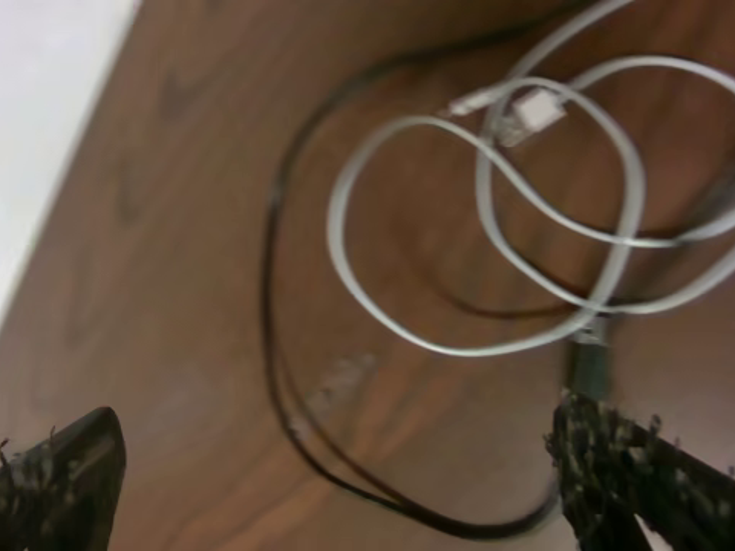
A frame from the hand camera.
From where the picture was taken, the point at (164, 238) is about 35.0cm away.
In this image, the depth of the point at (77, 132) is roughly 39.9cm.
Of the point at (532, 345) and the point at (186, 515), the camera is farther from the point at (186, 515).
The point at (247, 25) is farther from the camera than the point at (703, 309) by 10.6cm.
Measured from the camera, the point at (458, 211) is 24.0cm away.
